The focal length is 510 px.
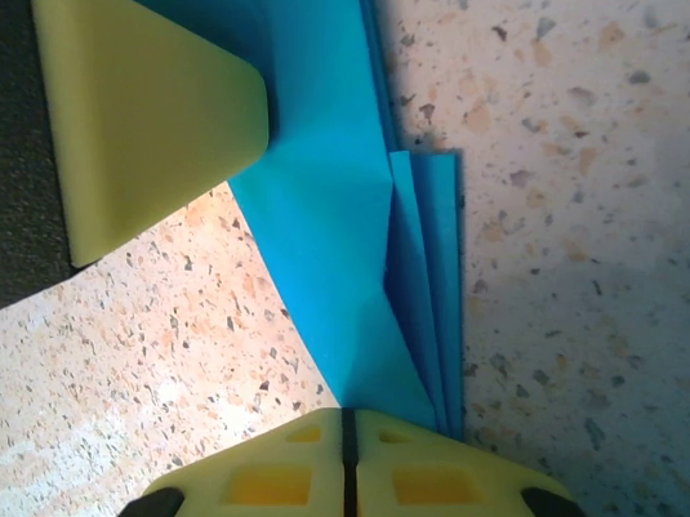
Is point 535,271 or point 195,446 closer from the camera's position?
point 535,271

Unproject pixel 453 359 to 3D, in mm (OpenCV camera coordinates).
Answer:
(17, 16, 79)

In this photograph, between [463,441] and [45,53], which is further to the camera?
[463,441]

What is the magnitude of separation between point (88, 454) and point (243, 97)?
148mm

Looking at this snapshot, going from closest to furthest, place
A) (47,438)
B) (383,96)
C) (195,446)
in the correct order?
(383,96) → (195,446) → (47,438)

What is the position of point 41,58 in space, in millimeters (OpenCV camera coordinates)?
(-33, -22, 54)

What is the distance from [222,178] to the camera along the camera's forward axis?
7.8 centimetres

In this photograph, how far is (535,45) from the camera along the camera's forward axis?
0.206ft

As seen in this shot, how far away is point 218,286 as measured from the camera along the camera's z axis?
0.110 meters

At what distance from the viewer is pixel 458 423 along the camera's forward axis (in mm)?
81

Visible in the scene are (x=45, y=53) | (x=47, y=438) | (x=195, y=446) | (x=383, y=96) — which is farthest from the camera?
(x=47, y=438)

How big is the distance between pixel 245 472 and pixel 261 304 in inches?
1.55

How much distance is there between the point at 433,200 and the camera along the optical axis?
0.074 m

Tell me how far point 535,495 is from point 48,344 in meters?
0.166

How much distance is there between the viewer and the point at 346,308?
0.284 ft

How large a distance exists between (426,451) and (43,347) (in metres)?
0.154

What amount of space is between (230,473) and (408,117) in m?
0.056

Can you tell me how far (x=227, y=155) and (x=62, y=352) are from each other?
12.4cm

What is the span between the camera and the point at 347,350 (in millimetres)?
89

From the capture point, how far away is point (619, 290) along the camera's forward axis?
0.210ft

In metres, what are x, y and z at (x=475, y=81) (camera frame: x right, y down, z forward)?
(0.018, -0.024, 0.068)

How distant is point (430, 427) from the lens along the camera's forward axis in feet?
0.269

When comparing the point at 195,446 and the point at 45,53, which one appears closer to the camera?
the point at 45,53
